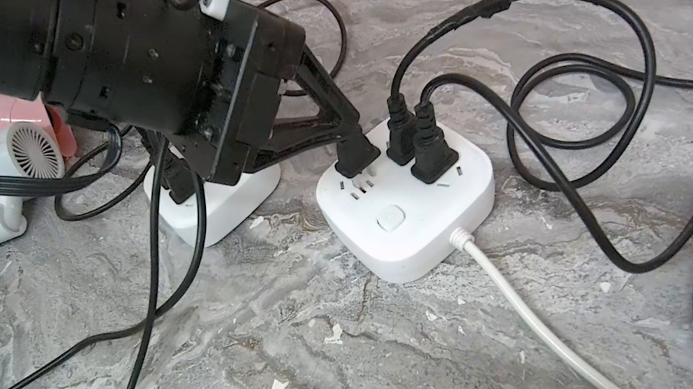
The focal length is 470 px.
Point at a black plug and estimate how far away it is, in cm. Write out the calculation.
Location: (399, 115)
Opposite edges: (400, 165), (401, 95)
Size in pixels = √((401 − 400)² + (165 − 95)²) = 70 px
Actual size ≈ 4.3 cm
Distance from the camera = focal length × actual size / size in pixels = 470 × 4.3 / 70 = 28.9 cm
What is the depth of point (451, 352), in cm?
26.9
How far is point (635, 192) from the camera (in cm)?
28.2
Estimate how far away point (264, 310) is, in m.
0.327
